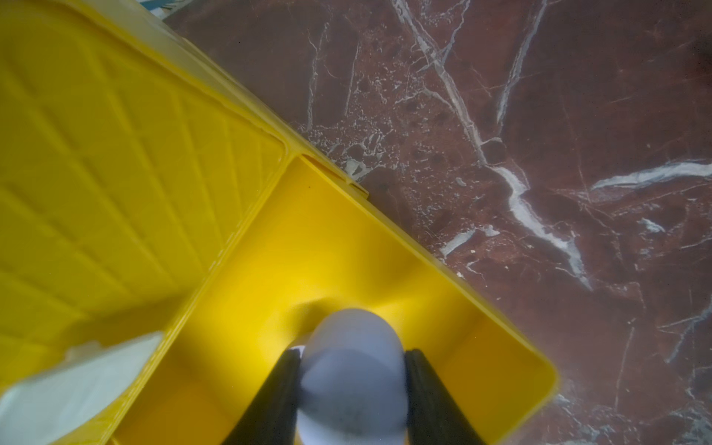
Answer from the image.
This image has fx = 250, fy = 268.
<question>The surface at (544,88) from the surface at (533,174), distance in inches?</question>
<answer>2.6 inches.</answer>
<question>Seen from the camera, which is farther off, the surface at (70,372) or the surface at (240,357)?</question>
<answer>The surface at (240,357).</answer>
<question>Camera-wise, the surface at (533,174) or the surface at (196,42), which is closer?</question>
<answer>The surface at (533,174).</answer>
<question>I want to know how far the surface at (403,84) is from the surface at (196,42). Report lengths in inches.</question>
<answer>10.5 inches.</answer>
